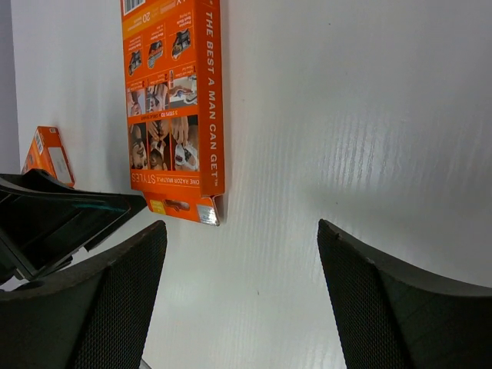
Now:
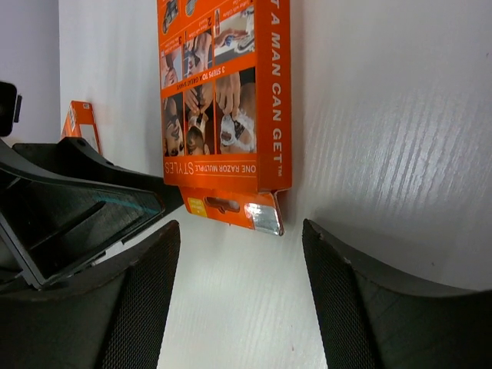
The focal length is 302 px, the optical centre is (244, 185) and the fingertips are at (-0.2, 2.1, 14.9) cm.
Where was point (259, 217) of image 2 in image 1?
[202, 214]
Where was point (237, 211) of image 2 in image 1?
[187, 209]
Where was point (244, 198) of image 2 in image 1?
[192, 201]
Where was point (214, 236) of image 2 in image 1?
[172, 228]
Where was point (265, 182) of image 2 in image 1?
[206, 190]
